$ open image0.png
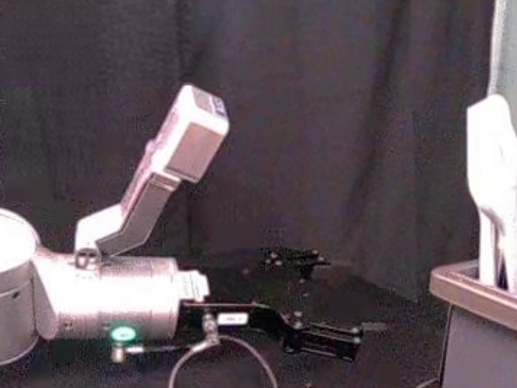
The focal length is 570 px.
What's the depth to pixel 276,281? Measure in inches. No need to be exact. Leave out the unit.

17

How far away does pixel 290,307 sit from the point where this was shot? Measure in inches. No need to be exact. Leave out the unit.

16

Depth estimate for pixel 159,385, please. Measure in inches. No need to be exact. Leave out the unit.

19

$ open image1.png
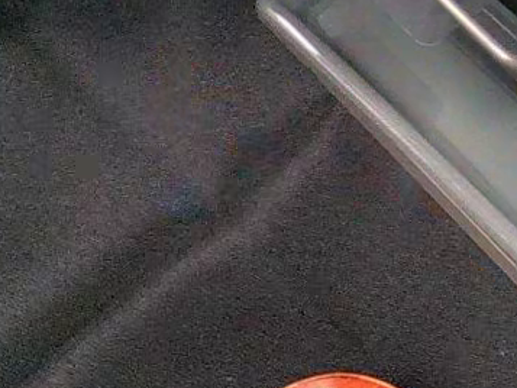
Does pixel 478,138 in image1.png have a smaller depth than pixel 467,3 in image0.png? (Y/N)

Y

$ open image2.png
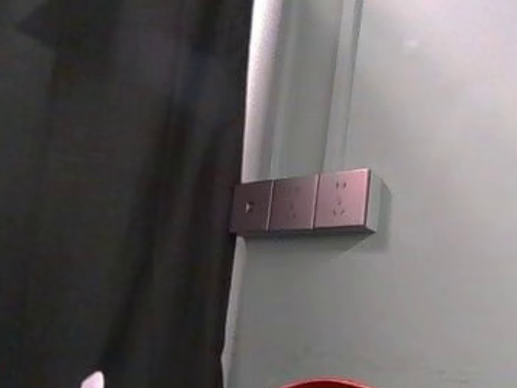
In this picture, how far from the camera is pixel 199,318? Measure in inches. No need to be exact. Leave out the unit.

36

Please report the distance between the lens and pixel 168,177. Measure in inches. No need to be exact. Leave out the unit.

36

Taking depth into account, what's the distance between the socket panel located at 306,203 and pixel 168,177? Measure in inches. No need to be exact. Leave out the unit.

9

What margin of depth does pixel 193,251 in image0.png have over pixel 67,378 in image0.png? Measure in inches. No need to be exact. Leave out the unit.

14

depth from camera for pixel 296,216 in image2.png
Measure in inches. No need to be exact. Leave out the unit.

34

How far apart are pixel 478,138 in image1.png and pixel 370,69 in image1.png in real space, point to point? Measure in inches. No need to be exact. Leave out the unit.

2

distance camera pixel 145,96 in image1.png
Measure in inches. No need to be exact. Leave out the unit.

9

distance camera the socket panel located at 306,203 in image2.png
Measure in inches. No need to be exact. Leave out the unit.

34

